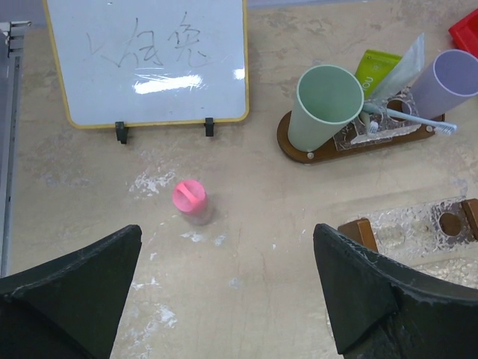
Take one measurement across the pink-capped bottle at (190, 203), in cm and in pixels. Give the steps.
True size ≈ 3.7 cm
Opposite edges: (179, 209), (206, 196)
Size in pixels = √((206 − 179)² + (209 − 196)²) = 30 px
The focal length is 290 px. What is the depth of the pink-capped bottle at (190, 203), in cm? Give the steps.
Distance = focal length × true size / size in pixels = 290 × 3.7 / 30 = 35.8 cm
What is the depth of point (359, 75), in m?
0.398
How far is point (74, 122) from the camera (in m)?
0.474
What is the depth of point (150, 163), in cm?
49.5
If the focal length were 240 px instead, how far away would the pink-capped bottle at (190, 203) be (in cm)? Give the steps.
Distance = focal length × true size / size in pixels = 240 × 3.7 / 30 = 29.6 cm
